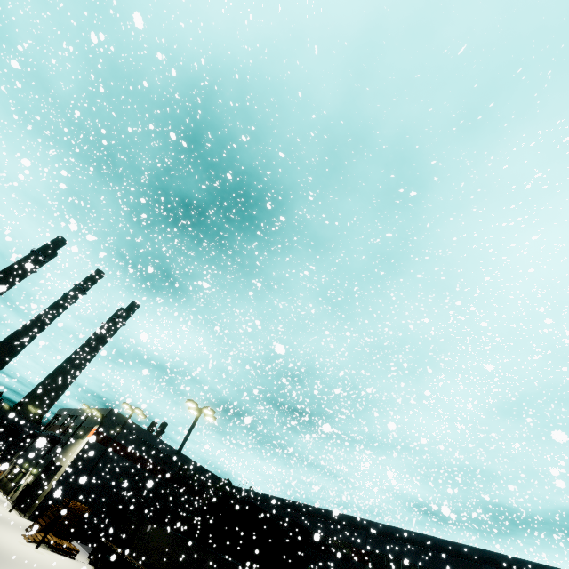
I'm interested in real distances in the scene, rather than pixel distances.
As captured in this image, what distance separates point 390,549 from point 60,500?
32.9 metres

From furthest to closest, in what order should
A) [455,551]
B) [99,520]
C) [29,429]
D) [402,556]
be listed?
[29,429]
[99,520]
[402,556]
[455,551]

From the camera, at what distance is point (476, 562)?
23078 mm

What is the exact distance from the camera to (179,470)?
37969 mm

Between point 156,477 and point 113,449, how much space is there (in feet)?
22.4

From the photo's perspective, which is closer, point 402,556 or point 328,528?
point 402,556

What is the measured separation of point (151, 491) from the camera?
35.0 m

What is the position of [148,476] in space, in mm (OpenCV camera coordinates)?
(-16784, 23718, 35219)

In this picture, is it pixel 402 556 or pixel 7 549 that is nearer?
pixel 7 549

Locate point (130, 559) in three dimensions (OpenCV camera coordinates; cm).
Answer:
(-1100, 1963, 2030)

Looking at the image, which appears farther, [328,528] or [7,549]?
[328,528]

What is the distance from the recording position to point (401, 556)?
86.0ft

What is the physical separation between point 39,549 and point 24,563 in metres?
5.15

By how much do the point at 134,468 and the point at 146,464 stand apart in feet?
4.49

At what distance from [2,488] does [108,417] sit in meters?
19.9

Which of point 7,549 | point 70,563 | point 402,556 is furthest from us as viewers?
point 402,556

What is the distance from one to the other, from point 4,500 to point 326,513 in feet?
114

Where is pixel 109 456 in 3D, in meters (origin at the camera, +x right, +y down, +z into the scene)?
(-20.15, 19.84, 32.81)

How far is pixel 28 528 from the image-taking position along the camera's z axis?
22.7 meters

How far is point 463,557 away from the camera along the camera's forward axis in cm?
2369

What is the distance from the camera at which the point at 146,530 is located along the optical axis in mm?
26062

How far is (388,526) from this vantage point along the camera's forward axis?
28141mm

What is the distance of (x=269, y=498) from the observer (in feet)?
124
